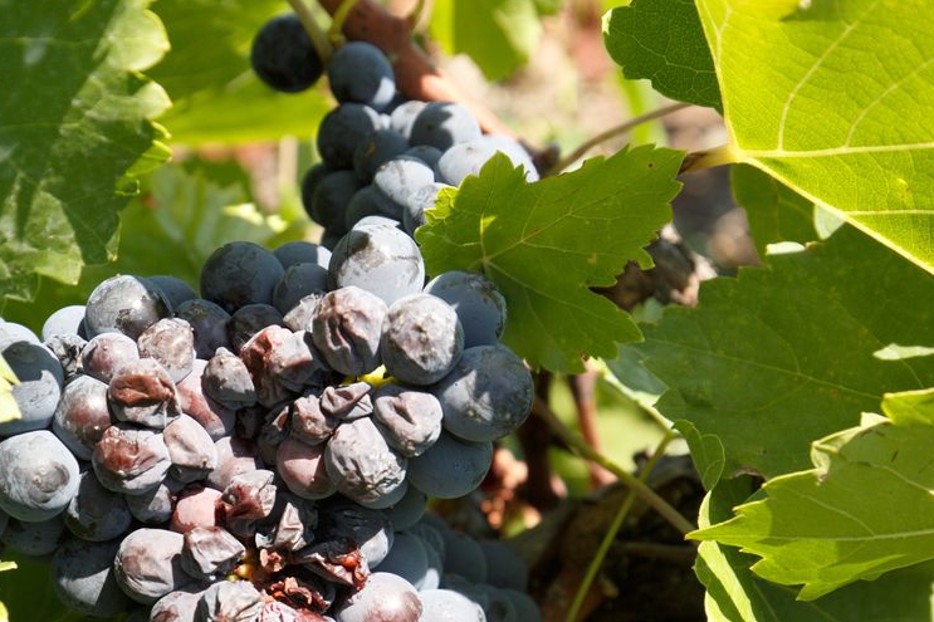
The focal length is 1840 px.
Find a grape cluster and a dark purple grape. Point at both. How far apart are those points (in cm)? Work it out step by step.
Grape cluster: at (268, 493), depth ≈ 28.9 cm
Dark purple grape: at (377, 261), depth ≈ 29.5 cm
Difference across the image ≈ 4.1 cm
Depth difference = 29.5 - 28.9 = 0.6 cm
Straight-line distance = √(difference across the image² + depth difference²) = √(4.1² + 0.6²) = 4.1 cm
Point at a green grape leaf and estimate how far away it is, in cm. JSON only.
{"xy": [810, 349], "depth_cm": 33.0}
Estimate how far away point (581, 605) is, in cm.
36.7
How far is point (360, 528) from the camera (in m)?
0.295
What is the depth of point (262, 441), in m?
0.297
